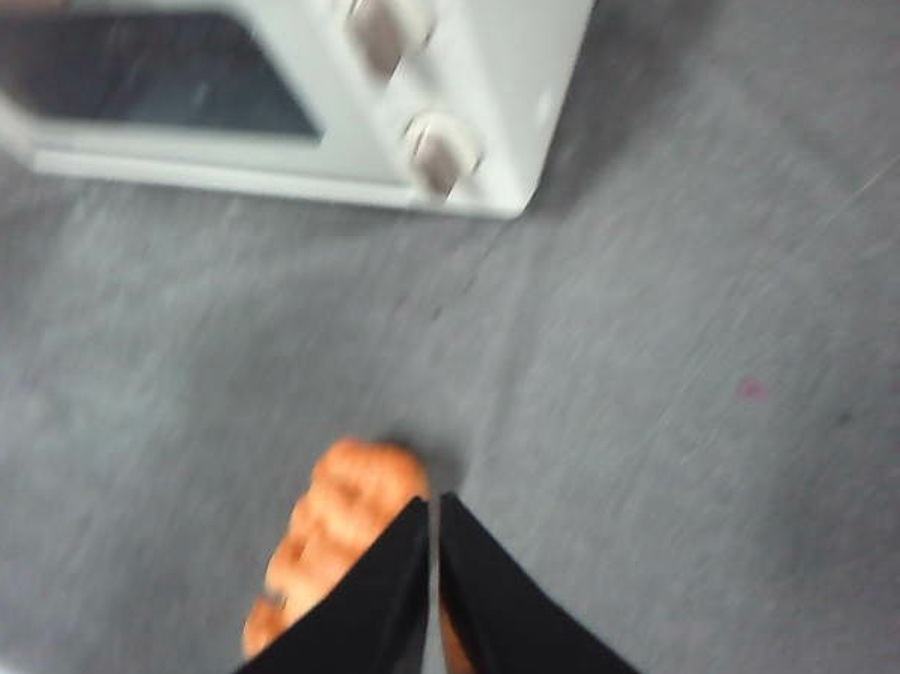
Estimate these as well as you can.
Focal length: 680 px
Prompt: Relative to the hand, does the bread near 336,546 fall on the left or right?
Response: left

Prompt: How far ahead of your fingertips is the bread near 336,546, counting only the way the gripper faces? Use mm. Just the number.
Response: 142

